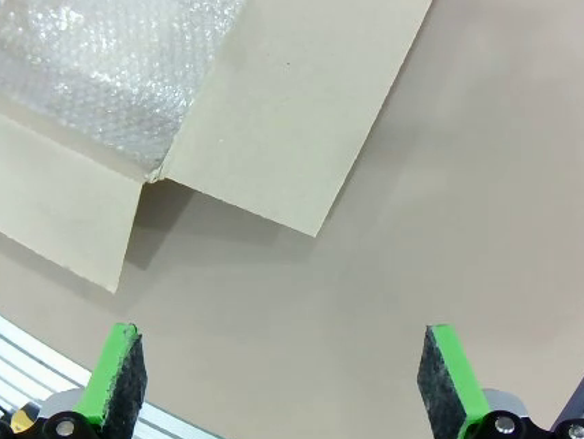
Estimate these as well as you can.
### Straight-line distance, the surface at (315, 369) to the surface at (368, 400)?
[A] 6.0 cm
[B] 3.8 cm
[A] 6.0 cm

### What distance separates the surface at (378, 242) from the camera?
[A] 87.8 cm
[B] 60.1 cm
[C] 41.2 cm
[D] 128.1 cm
[C] 41.2 cm

### Report the depth value at the surface at (82, 223).
[A] 66.0 cm
[B] 8.2 cm
[C] 32.9 cm
[D] 16.4 cm
[C] 32.9 cm

### dist the surface at (100, 108) to the surface at (81, 80)?
[A] 3.1 cm
[B] 1.4 cm
[A] 3.1 cm

